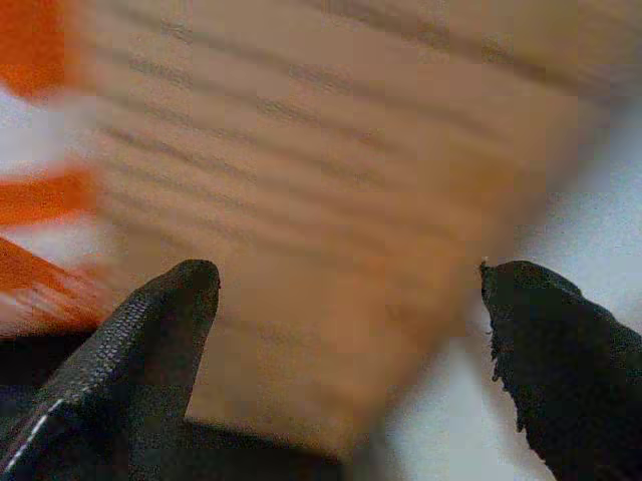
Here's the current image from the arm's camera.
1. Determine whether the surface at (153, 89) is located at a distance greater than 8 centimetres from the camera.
Yes
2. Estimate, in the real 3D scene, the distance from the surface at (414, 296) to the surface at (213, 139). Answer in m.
0.120
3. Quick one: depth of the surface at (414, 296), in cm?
20.2
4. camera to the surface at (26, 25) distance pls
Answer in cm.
18.0
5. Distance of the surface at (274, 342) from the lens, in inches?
9.2
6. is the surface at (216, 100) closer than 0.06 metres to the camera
No
